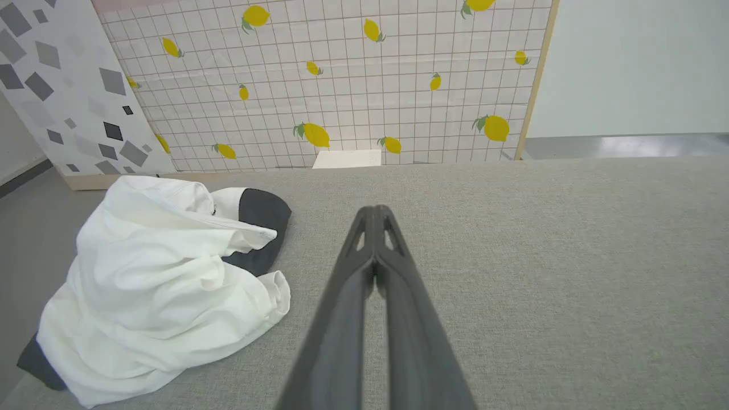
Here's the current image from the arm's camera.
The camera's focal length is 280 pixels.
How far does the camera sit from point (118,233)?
roughly 22.1 centimetres
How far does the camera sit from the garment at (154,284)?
roughly 19.5 centimetres
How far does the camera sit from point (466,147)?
roughly 88.9 centimetres
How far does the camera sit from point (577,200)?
roughly 32.5 centimetres
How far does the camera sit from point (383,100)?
roughly 82.3 centimetres
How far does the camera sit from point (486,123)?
roughly 83.6 centimetres
